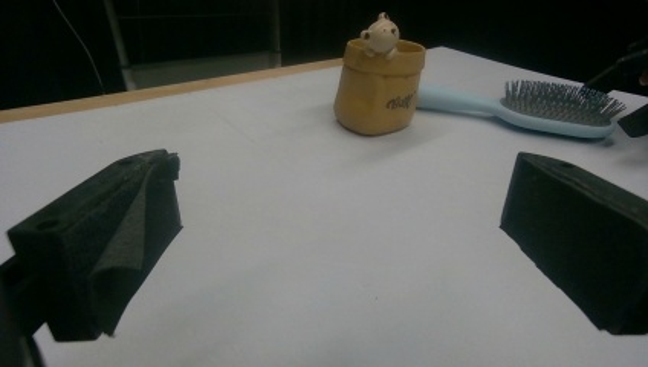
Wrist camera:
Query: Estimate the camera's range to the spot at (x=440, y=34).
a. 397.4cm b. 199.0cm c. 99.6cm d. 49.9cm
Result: c
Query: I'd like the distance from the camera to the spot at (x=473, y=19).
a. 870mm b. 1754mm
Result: a
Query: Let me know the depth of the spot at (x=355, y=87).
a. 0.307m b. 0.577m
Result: a
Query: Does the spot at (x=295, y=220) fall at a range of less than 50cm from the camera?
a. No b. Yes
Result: b
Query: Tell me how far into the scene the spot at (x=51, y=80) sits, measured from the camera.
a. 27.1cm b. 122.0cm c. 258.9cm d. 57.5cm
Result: b
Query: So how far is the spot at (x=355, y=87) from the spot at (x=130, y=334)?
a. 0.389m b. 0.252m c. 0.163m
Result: b
